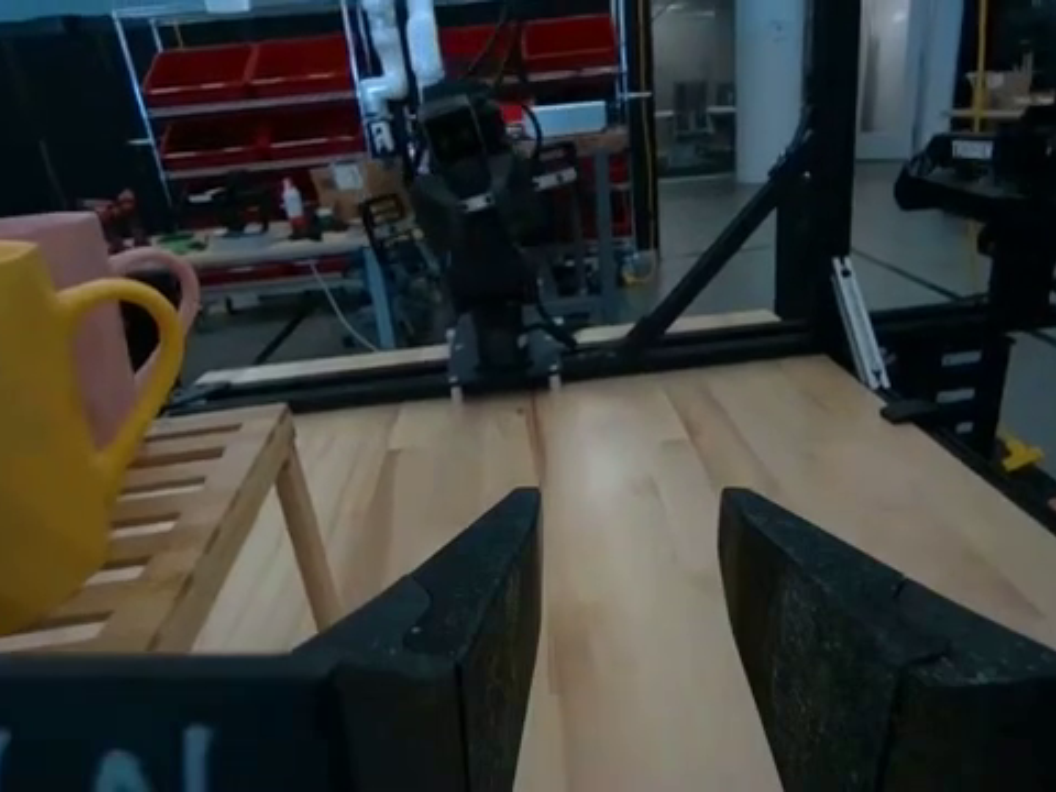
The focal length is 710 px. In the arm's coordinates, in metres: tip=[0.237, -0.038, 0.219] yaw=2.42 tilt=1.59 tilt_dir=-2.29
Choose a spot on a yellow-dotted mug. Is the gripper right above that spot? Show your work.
Yellow-dotted mug: at (9, 480)
Where the gripper would land: below the image
Error right in the image ≈ -0.164 m
Error up in the image ≈ 0.073 m
Image right, in the arm's axes = (cos(yaw), sin(yaw)) = (cos(2.42), sin(2.42)) = (-0.751, 0.661)
Image up, in the arm's axes = (-sin(yaw), cos(yaw)) = (-0.661, -0.751)
Move = error right × image right + error up × image up = -0.164 × (-0.751, 0.661) + 0.073 × (-0.661, -0.751) = (0.075, -0.163) m
New position = tip + move = (0.237, -0.038) + (0.075, -0.163) = (0.312, -0.201) m
Length of the move = √(0.075² + (-0.163)²) = 0.179 m
Lined up (within 0.02 m)? 0.179 ≥ 0.02, so no
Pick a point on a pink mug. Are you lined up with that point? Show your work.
Pink mug: at (69, 234)
Where the gripper would land: below the image
Error right in the image ≈ -0.196 m
Error up in the image ≈ 0.166 m
Image right, in the arm's axes = (cos(yaw), sin(yaw)) = (cos(2.42), sin(2.42)) = (-0.751, 0.661)
Image up, in the arm's axes = (-sin(yaw), cos(yaw)) = (-0.661, -0.751)
Move = error right × image right + error up × image up = -0.196 × (-0.751, 0.661) + 0.166 × (-0.661, -0.751) = (0.037, -0.254) m
New position = tip + move = (0.237, -0.038) + (0.037, -0.254) = (0.274, -0.292) m
Length of the move = √(0.037² + (-0.254)²) = 0.257 m
Lined up (within 0.02 m)? 0.257 ≥ 0.02, so no
